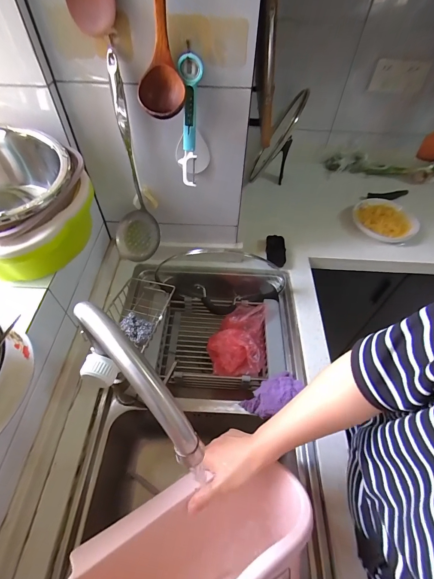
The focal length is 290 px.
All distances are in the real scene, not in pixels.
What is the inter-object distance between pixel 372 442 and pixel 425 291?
0.810 meters

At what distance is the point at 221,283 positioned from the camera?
74.7 centimetres

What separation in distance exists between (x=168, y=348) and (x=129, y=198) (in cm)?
38.3

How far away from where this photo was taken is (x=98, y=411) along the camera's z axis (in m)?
0.564

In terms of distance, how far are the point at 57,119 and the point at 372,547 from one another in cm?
82.4

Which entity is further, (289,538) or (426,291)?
(426,291)

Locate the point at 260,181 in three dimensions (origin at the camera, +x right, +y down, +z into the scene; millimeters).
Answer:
(153, -377, 1016)

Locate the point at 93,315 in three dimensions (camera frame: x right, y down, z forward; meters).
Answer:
(-0.122, 0.025, 0.285)

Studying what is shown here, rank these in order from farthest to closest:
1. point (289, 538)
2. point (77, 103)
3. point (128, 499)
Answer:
1. point (128, 499)
2. point (77, 103)
3. point (289, 538)

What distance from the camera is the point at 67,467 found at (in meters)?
0.511

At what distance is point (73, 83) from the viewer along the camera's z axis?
19.24 inches

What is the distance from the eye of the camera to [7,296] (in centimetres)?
47.3

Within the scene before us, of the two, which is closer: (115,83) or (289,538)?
(289,538)

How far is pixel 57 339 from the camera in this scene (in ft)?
1.847

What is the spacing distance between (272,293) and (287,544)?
20.85 inches

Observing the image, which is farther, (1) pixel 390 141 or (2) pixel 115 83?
(1) pixel 390 141

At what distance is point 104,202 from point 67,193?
215mm

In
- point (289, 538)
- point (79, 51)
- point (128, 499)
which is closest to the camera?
point (289, 538)

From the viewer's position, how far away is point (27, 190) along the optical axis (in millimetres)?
542

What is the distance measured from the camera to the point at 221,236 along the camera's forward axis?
2.470 feet

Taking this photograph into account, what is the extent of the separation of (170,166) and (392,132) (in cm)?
99.0

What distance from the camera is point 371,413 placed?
34.8cm

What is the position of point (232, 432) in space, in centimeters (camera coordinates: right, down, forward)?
(2.4, 22.8, 46.0)
